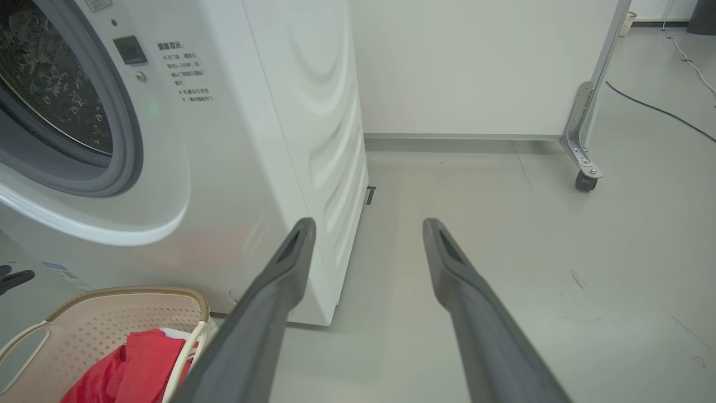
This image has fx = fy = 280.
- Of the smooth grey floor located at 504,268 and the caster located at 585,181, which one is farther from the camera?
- the caster
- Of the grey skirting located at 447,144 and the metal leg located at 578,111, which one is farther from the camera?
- the grey skirting
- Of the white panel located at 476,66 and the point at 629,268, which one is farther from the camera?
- the white panel located at 476,66
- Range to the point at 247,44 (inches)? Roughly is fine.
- roughly 9 inches
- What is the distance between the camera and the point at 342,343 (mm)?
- roughly 496 millimetres
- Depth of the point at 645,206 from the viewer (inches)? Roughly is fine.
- roughly 25 inches
